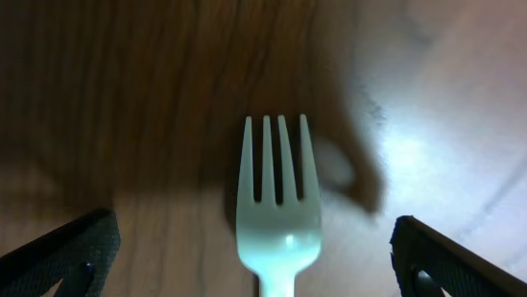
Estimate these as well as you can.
distance gripper fingertips→the fork? Use metres. Number only.
0.01

